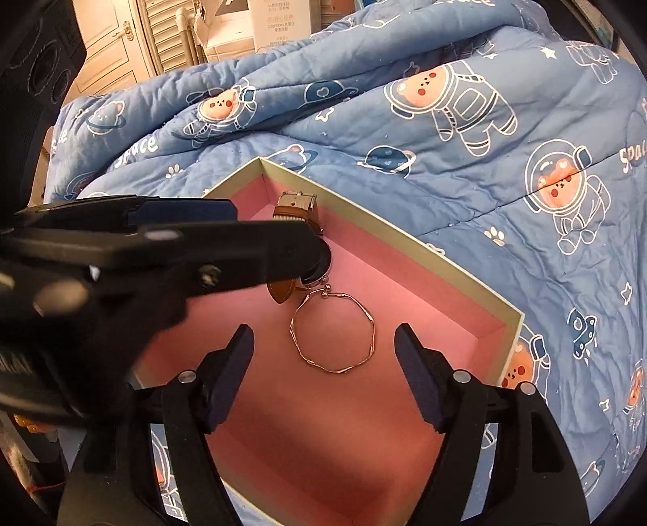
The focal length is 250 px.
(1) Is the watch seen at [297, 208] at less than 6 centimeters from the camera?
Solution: nope
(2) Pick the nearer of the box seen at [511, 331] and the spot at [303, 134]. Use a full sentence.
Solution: Of the spot at [303, 134] and the box seen at [511, 331], the one nearer the lens is the box seen at [511, 331].
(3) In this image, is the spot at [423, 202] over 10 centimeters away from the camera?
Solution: yep
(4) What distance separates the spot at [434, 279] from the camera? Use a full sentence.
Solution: The z-distance from the camera to the spot at [434, 279] is 13.4 centimeters.
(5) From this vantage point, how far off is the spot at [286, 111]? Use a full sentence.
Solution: Looking through the camera, the spot at [286, 111] is about 22.1 centimeters away.
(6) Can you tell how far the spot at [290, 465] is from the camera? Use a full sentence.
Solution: The estimated depth of the spot at [290, 465] from the camera is 10.6 centimeters.
